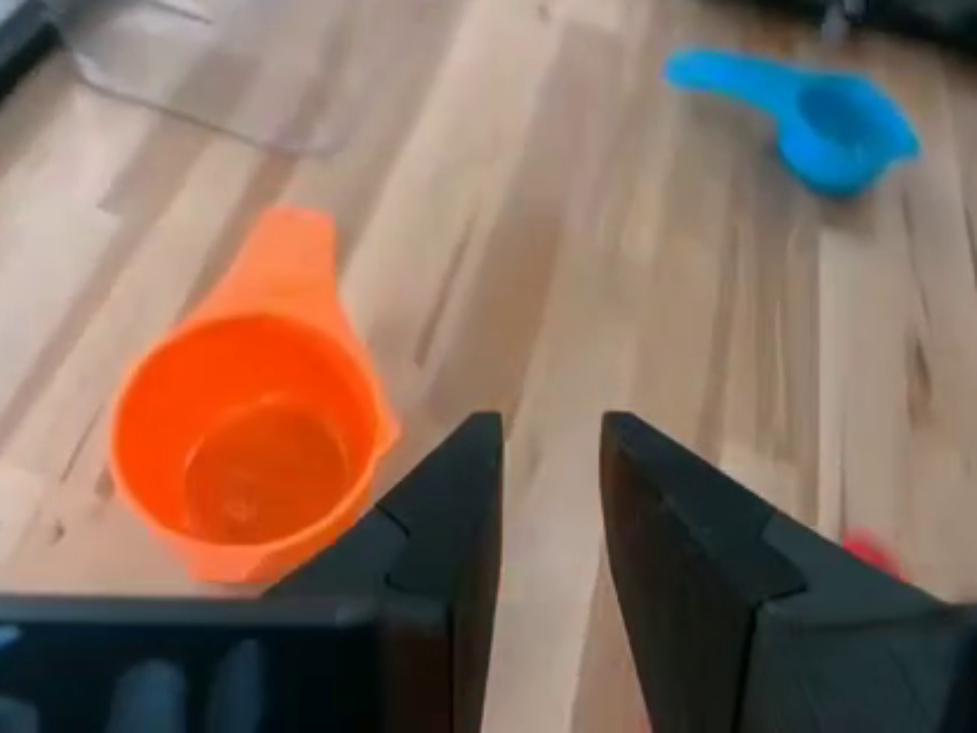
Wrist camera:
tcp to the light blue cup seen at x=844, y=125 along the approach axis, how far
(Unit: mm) approx. 335mm
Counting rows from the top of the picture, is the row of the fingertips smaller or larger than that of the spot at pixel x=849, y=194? larger
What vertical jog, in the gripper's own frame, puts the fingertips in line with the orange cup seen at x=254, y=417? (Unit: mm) down: 81mm
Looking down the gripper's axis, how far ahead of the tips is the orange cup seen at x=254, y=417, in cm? approx. 16.4cm
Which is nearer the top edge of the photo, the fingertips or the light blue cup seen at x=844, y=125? the light blue cup seen at x=844, y=125
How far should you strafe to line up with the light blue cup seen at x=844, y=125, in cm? right: 18.4cm
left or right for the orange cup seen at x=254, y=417 left
